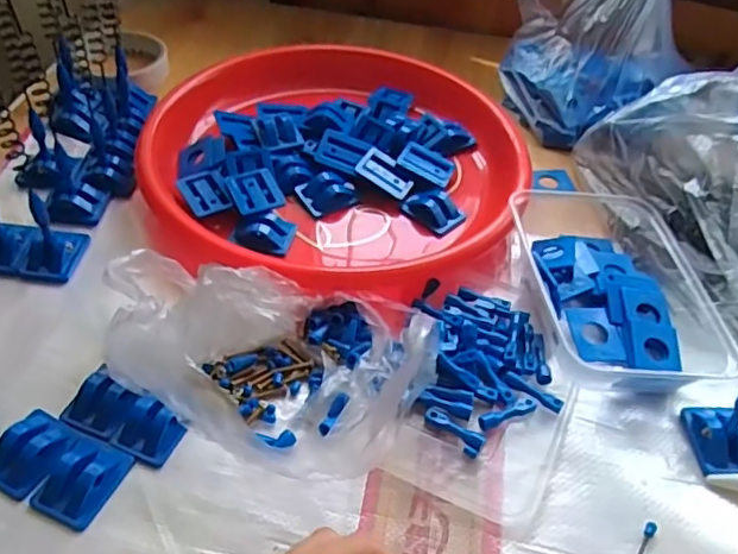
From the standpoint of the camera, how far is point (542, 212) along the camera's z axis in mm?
573

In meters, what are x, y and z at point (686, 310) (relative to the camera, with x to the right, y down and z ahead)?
(0.221, 0.024, 0.463)

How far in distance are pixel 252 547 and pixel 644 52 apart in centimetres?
50.5

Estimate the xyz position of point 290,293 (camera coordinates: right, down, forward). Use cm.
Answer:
(-5.0, 1.0, 42.1)

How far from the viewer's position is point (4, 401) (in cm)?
38.1

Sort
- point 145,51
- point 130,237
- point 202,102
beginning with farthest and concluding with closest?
point 145,51, point 202,102, point 130,237

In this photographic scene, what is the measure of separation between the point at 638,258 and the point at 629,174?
71 millimetres

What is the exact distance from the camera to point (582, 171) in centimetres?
56.9

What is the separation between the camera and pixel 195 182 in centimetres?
50.6

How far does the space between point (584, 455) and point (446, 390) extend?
0.283 ft

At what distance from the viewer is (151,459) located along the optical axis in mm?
361

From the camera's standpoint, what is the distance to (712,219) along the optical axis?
1.535 feet

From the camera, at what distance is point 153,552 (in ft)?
1.080

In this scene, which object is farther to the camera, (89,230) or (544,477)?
(89,230)

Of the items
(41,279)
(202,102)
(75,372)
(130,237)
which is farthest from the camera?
(202,102)

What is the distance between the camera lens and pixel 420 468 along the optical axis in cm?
37.2

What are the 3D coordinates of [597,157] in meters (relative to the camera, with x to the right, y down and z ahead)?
(0.190, -0.100, 0.555)

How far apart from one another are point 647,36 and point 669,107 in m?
0.074

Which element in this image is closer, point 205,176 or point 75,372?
point 75,372

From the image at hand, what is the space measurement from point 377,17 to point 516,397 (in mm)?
543

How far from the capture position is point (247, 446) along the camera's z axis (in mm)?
363

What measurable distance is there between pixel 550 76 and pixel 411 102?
130 mm

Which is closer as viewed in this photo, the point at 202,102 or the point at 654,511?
the point at 654,511
